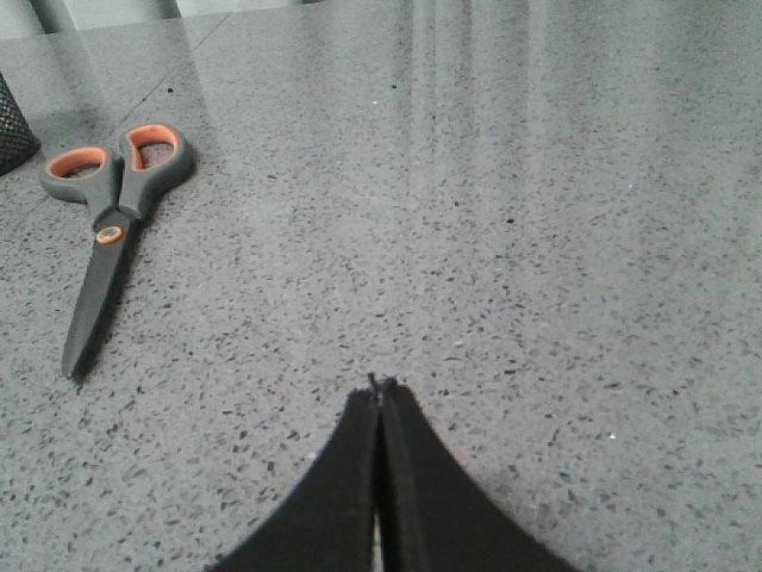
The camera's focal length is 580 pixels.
Can you confirm the jaws are lined up with the scissors at (113, 215) to within 5 centimeters?
[a] No
[b] Yes

a

Along the approach direction, how far is the scissors at (113, 215) past the fingertips?
[a] 28.5 centimeters
[b] 16.7 centimeters
[c] 82.3 centimeters
[d] 48.4 centimeters

b

How far to the left or right of where the gripper is pointing is the bin at (13, 119)?
[a] 22.0 centimeters left
[b] 22.0 centimeters right

a

